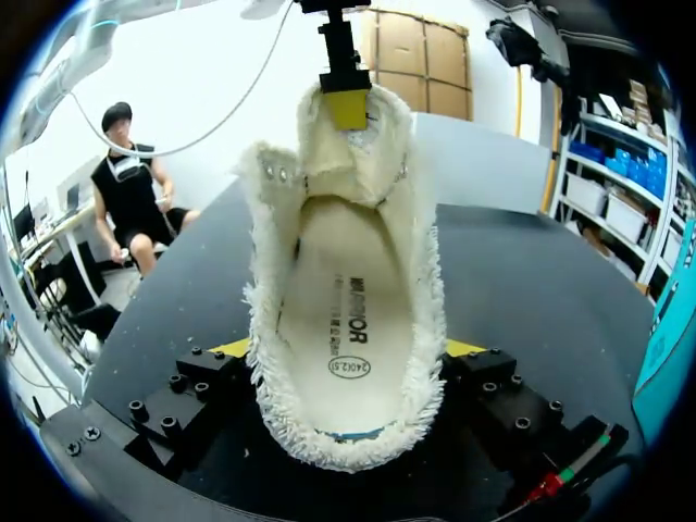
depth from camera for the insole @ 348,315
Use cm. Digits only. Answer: 11.1
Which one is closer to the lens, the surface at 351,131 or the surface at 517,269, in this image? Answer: surface at 351,131
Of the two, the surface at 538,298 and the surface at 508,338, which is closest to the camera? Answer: surface at 508,338
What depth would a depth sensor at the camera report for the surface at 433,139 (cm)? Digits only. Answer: 29.3
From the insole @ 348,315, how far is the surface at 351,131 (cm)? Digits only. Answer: 10.1
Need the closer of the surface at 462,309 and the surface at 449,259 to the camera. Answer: surface at 462,309
